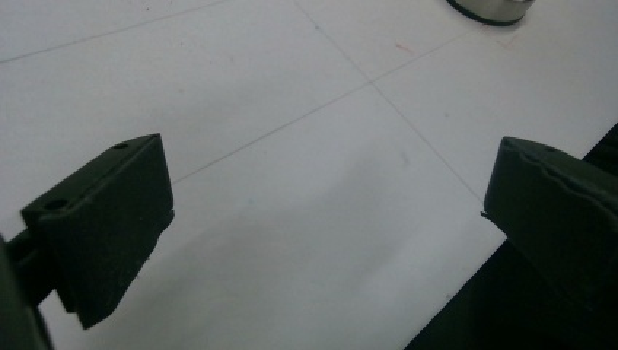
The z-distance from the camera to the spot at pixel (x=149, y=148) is 7 centimeters.
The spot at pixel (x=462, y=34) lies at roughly 22 centimeters from the camera.
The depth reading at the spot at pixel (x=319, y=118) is 16 centimeters.
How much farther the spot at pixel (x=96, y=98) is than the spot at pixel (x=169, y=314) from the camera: 3 centimeters.
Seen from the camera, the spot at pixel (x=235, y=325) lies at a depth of 11 centimeters.
